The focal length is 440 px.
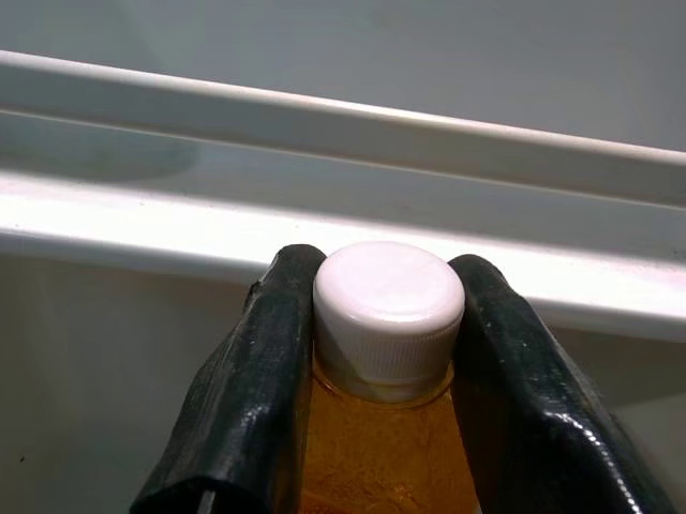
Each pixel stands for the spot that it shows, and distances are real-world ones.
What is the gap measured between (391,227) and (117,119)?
0.265 feet

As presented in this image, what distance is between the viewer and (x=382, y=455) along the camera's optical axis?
8.3 centimetres

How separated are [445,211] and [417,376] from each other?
59mm

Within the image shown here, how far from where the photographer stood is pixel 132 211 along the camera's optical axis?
12.6 centimetres

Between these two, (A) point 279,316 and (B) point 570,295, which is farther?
(B) point 570,295

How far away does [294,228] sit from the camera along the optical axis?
4.93 inches

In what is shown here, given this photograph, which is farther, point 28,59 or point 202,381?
point 28,59

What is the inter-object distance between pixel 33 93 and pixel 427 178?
107mm

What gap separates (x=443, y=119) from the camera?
0.360 ft

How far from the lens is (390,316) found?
0.071 m

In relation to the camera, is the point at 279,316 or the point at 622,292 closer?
the point at 279,316

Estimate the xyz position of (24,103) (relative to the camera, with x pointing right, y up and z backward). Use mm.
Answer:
(-85, 40, -117)

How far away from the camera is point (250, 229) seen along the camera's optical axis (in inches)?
4.90

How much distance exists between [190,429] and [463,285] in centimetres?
5.4

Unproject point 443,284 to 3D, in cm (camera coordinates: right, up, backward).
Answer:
(1.9, -0.6, -7.9)

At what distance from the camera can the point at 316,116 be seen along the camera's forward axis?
111mm

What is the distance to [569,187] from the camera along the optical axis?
12.1 cm

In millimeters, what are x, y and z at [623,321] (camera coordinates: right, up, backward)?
(82, -20, -125)

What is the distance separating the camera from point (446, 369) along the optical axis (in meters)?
0.079

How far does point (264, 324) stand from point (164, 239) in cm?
7.1

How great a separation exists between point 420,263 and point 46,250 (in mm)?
105
